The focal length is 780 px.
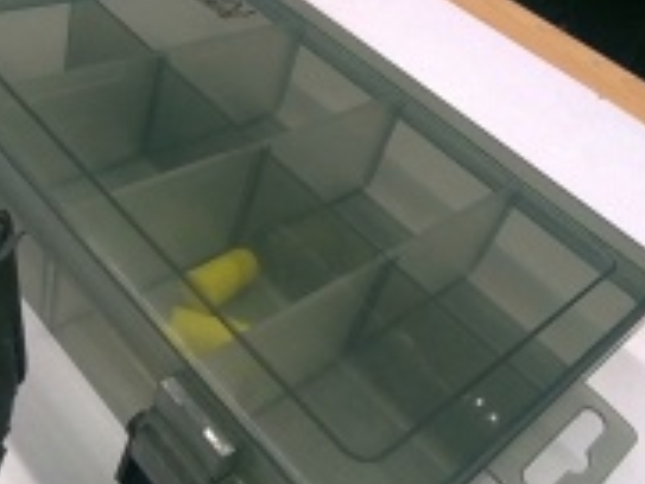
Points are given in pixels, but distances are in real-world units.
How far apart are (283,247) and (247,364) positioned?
72 millimetres

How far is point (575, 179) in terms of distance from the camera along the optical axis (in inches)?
12.86

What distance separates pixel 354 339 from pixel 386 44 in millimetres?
200

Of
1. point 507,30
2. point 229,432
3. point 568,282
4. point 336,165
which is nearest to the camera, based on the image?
point 229,432

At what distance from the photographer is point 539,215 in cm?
23.3

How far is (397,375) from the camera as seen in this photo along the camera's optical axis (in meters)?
0.20

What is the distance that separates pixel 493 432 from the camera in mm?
158

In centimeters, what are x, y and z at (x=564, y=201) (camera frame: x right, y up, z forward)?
(7.1, 1.2, 23.3)

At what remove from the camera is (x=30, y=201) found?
17.4cm

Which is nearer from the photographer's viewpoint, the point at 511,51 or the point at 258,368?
the point at 258,368

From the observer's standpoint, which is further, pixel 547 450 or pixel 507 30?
pixel 507 30

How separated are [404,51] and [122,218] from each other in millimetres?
234

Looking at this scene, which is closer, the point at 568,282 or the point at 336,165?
the point at 568,282

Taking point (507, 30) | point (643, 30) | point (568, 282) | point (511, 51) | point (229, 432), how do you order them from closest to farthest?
point (229, 432)
point (568, 282)
point (511, 51)
point (507, 30)
point (643, 30)

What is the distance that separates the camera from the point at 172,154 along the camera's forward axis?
0.24m

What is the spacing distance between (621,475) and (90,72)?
18.7cm

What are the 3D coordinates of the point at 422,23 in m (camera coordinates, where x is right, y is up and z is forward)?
(0.051, 0.114, 0.399)

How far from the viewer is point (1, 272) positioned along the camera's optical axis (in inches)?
3.19

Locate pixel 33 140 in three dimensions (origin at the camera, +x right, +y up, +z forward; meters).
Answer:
(-0.070, 0.024, 0.182)

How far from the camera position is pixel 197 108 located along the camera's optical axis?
8.89 inches

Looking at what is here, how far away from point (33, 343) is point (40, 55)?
11.2 cm

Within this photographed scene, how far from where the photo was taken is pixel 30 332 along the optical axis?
0.20m

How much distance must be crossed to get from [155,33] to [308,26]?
59mm
